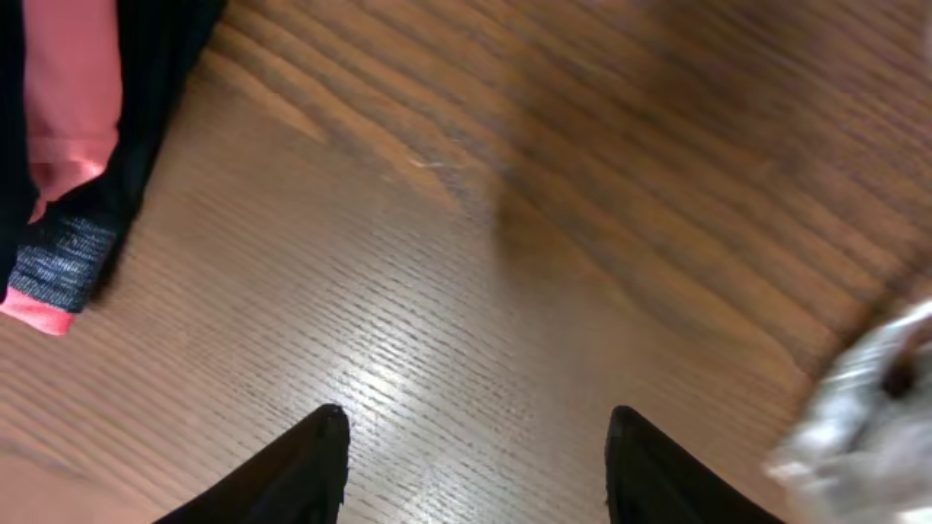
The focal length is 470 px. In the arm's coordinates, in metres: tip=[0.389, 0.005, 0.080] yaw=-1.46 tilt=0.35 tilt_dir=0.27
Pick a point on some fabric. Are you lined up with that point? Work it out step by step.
Fabric: pixel (73, 37)
Where the gripper would land: (480, 324)
Error right in the image ≈ -0.120 m
Error up in the image ≈ 0.095 m
Image right, in the arm's axes = (cos(yaw), sin(yaw)) = (cos(-1.46), sin(-1.46)) = (0.111, -0.994)
Image up, in the arm's axes = (-sin(yaw), cos(yaw)) = (0.994, 0.111)
Move = error right × image right + error up × image up = -0.120 × (0.111, -0.994) + 0.095 × (0.994, 0.111) = (0.081, 0.130) m
Goal = tip + move = (0.389, 0.005) + (0.081, 0.130) = (0.470, 0.135) m
Distance to move = √(0.081² + 0.130²) = 0.153 m
Lined up (within 0.02 m)? 0.153 ≥ 0.02, so no
